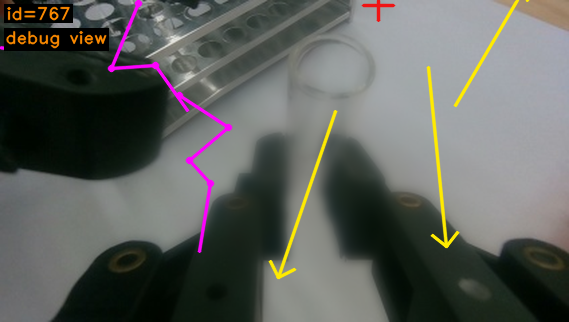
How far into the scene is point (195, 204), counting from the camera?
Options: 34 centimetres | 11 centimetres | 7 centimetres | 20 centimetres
20 centimetres
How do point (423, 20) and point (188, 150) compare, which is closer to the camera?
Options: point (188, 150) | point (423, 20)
point (188, 150)
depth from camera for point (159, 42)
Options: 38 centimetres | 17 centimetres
17 centimetres
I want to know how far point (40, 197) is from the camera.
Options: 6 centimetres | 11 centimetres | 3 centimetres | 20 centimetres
20 centimetres
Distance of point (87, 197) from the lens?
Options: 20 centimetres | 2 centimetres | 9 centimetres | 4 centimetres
20 centimetres
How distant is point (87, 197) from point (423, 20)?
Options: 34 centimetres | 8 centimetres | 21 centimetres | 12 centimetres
34 centimetres
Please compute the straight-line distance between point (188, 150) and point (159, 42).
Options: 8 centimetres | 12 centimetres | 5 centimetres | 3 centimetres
8 centimetres
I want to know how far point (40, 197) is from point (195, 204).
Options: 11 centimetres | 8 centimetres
11 centimetres
